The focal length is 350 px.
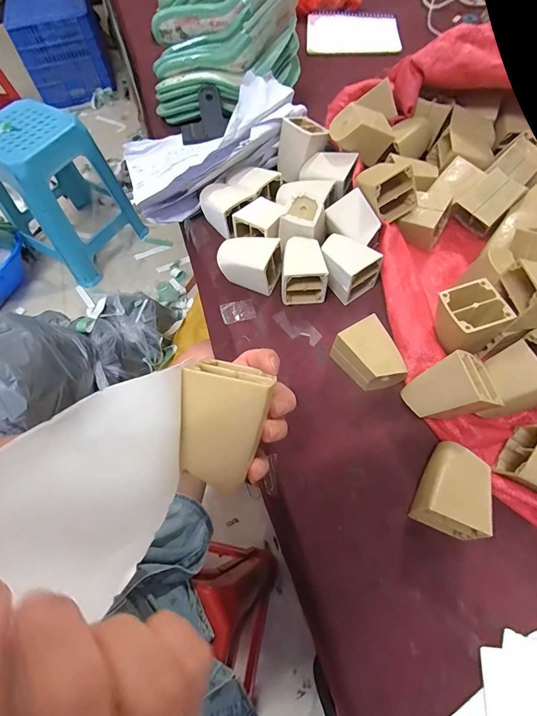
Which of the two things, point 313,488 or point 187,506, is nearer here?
point 313,488

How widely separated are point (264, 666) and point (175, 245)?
1424mm

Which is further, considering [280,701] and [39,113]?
[39,113]

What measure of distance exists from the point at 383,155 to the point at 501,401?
394 millimetres

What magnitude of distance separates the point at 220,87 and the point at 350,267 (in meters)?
0.464

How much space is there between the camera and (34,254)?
1.485m

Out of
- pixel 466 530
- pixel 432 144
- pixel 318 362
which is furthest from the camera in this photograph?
pixel 432 144

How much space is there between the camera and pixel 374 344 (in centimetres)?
39.4

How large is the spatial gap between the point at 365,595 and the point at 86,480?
29.7cm

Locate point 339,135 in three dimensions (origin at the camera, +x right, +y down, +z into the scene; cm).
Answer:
(10.4, -32.7, 53.1)

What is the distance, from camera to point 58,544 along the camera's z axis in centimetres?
14.5

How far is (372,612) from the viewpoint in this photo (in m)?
0.322

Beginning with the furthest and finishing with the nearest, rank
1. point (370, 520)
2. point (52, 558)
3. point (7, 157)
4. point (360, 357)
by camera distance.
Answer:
1. point (7, 157)
2. point (360, 357)
3. point (370, 520)
4. point (52, 558)

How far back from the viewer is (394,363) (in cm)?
39.0

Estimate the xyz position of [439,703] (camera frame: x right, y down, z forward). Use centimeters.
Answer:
(14.4, 29.1, 29.3)

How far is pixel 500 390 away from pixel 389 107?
474mm

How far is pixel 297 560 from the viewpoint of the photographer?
1.173 ft

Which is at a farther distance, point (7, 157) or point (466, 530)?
point (7, 157)

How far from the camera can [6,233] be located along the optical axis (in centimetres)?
123.2

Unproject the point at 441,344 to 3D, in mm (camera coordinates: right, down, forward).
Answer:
(202, -15, 418)

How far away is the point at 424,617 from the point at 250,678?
1.889 ft

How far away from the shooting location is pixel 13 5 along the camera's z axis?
1.729m

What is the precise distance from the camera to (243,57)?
626mm
